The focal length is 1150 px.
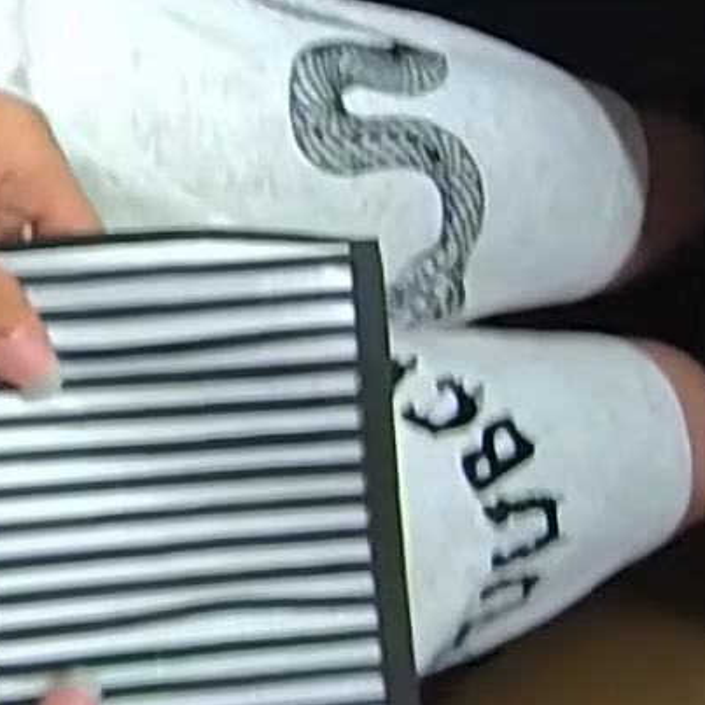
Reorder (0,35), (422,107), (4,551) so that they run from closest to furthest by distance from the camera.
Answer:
(4,551), (0,35), (422,107)

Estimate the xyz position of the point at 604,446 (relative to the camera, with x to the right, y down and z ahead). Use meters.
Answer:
(0.097, 0.036, 0.446)

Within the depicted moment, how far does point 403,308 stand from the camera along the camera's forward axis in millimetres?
478

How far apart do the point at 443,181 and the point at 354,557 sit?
0.175m

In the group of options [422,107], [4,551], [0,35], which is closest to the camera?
[4,551]

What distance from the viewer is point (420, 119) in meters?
0.436

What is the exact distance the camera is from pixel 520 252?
1.522 ft

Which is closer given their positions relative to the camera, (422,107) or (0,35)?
(0,35)

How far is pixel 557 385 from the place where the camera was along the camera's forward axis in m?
0.453

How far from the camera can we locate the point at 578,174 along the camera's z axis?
46.5cm

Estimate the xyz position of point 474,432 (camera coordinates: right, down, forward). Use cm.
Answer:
(4.5, 3.0, 42.7)

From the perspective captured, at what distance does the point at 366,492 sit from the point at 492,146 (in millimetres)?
181

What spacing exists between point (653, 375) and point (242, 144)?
0.188 m

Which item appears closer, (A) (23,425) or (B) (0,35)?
(A) (23,425)

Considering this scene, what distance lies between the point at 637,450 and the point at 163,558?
0.212 m

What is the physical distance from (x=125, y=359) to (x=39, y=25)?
4.98 inches

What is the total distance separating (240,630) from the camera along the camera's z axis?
0.317 metres

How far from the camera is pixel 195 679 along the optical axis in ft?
1.028

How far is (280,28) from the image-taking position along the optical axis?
0.420 m

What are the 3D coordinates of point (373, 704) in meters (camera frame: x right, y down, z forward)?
(0.006, 0.098, 0.316)

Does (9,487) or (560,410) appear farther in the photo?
(560,410)

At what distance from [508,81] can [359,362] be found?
20.4cm

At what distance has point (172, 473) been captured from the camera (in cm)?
31.9
